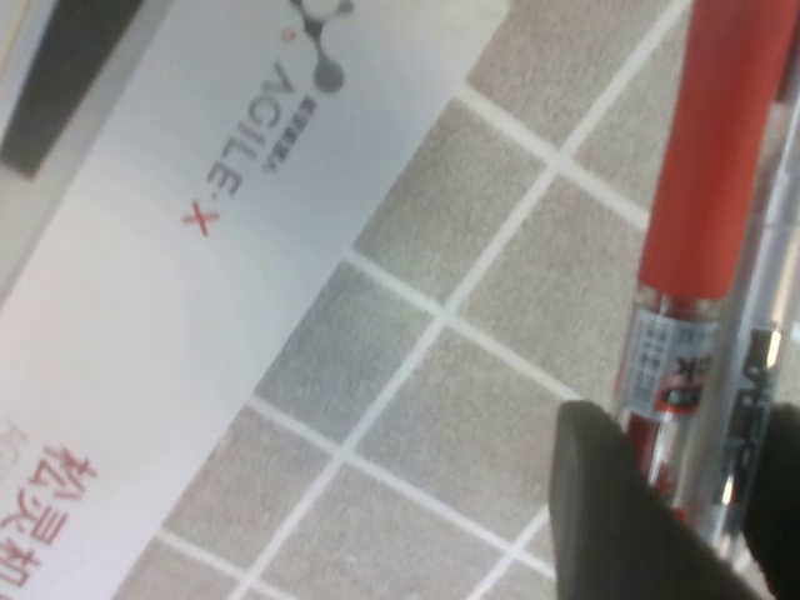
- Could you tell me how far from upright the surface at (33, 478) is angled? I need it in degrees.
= 89
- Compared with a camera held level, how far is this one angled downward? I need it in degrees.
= 72
